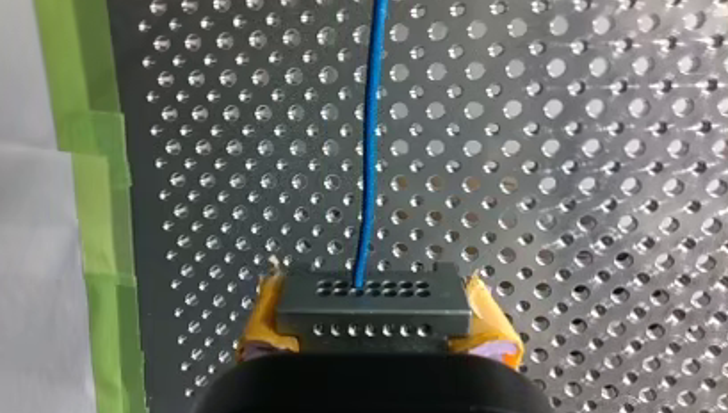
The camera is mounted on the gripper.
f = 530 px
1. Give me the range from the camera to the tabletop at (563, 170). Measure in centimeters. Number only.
28.4
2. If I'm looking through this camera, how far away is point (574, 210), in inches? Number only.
11.3
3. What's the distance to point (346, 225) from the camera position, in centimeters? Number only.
31.8
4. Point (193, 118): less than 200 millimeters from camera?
no
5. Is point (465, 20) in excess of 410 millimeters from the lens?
no
